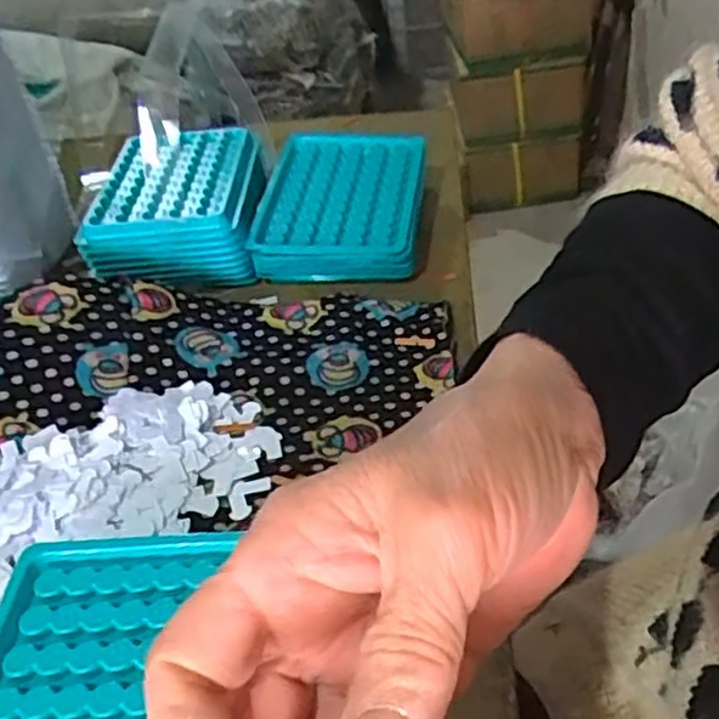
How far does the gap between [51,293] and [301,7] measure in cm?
147.1

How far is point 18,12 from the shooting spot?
84.53 inches

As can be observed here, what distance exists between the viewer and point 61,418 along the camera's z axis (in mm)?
390

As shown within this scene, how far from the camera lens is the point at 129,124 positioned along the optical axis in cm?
165.3

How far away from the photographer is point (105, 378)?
399 mm

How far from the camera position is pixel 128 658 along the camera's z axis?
0.883 feet

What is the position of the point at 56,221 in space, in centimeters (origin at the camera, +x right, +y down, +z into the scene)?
(-19.8, -9.0, 53.2)

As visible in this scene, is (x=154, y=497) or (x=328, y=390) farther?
(x=328, y=390)

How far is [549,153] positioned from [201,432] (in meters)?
1.72

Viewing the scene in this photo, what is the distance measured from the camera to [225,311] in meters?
0.44

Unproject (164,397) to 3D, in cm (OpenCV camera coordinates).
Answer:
(-9.6, 1.9, 39.1)

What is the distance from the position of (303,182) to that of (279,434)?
21.1 cm

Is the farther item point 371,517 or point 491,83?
point 491,83

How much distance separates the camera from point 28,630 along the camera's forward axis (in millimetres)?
282

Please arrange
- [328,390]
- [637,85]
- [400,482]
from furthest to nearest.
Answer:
[637,85] > [328,390] > [400,482]

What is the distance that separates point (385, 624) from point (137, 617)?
0.14 metres

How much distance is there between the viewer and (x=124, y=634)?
0.907 ft

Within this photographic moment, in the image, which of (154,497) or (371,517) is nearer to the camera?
(371,517)

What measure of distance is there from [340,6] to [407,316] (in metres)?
1.63

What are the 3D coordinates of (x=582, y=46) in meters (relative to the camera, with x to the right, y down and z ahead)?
(0.520, -0.726, 1.801)

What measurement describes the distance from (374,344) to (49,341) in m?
0.16

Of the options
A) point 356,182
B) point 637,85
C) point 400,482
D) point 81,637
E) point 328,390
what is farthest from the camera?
point 637,85

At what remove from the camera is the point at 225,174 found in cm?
49.5
